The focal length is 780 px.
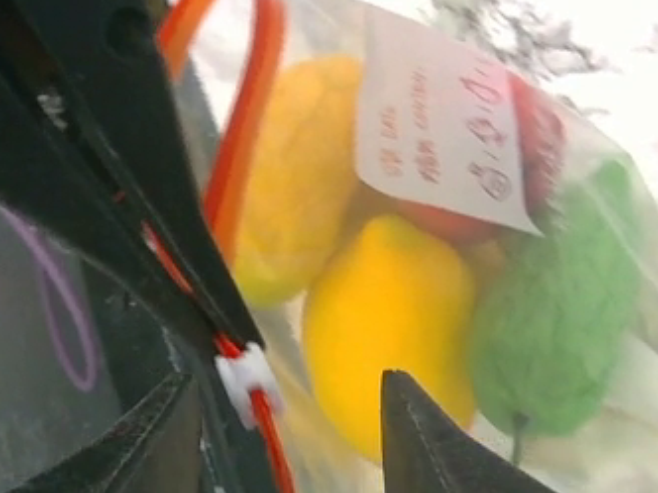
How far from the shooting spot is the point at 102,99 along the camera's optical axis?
12.8cm

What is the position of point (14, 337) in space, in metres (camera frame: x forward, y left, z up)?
(0.624, 0.255, -0.074)

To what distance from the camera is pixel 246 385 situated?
0.17m

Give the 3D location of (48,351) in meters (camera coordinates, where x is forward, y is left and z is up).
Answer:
(0.597, 0.217, -0.082)

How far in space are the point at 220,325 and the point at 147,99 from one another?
0.05 m

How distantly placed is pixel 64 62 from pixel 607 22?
0.34 m

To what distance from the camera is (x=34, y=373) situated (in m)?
0.60

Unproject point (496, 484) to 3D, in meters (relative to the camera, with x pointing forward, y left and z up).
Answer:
(0.087, -0.019, -0.027)

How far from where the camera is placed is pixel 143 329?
54.3 cm

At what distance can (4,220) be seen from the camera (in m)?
0.66

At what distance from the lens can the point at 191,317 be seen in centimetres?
15.9

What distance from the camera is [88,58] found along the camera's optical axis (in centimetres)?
12.3

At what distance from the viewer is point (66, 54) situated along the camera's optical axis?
12.0 cm

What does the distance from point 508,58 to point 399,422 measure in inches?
13.71

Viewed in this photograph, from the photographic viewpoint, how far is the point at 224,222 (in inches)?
7.48
